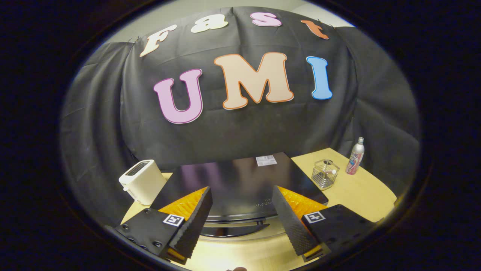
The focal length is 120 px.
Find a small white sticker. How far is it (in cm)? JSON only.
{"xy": [266, 160], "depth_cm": 29.9}
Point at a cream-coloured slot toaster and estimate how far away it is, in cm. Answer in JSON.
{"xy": [142, 180], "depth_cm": 33.0}
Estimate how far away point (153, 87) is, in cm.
48.5
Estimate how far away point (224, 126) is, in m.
0.589
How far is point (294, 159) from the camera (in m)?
0.607
